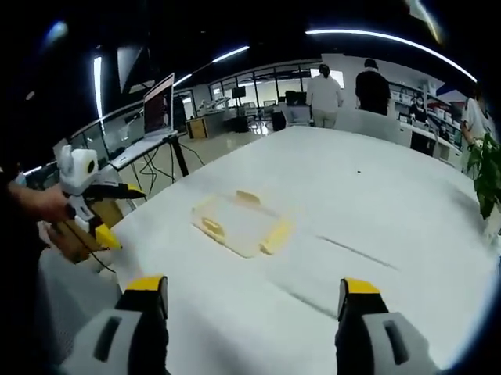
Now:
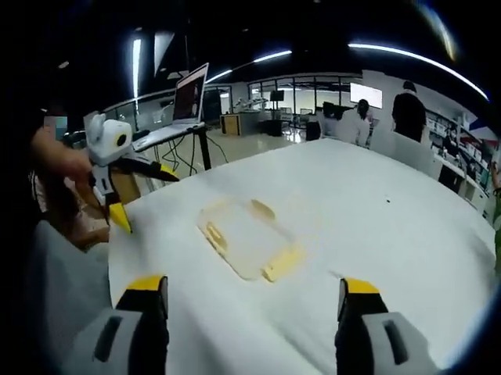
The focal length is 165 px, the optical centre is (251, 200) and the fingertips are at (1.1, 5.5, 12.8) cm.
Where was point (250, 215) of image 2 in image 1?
[237, 204]
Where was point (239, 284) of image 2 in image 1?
[241, 262]
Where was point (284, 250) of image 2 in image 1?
[275, 227]
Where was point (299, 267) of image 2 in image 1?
[291, 238]
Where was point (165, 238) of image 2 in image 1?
[163, 241]
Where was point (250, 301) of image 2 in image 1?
[254, 273]
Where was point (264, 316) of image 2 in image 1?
[268, 282]
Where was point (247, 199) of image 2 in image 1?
[233, 191]
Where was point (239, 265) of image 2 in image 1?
[239, 247]
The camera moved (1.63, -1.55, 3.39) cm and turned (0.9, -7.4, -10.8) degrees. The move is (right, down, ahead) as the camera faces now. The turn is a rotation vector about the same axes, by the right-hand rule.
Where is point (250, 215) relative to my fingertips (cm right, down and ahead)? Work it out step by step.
In image 1: (237, 204)
Lens distortion: small
Without the rotation = (237, 204) rotated by (-0.9, 7.4, 10.8) degrees = (257, 206)
Parallax in y = 206 - 215 = -9 px, too small to triangulate
Estimated depth ≈ 31.8 cm
Right of the camera = (x - centre x) * depth / focal length = (250 - 251) * 31.8 / 165 = -0.2 cm
Down from the camera = (y - centre y) * depth / focal length = (215 - 200) * 31.8 / 165 = 2.9 cm
Offset = (right, down, depth) - fingertips = (-0.2, 2.9, 31.8) - (1.1, 5.5, 12.8) = (-1.3, -2.6, 19.0) cm
Would closing now pinch that exact spot? no
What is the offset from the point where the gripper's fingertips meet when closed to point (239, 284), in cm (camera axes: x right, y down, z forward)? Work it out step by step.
In image 1: (241, 262)
Lens distortion: too large to triangulate
Estimated depth ≈ 19.5 cm
Right of the camera ≈ -1.5 cm
Down from the camera ≈ 11.0 cm
Offset = (right, down, depth) - fingertips = (-1.5, 11.0, 19.5) - (1.1, 5.5, 12.8) = (-2.6, 5.5, 6.7) cm
Would closing now pinch that exact spot? no
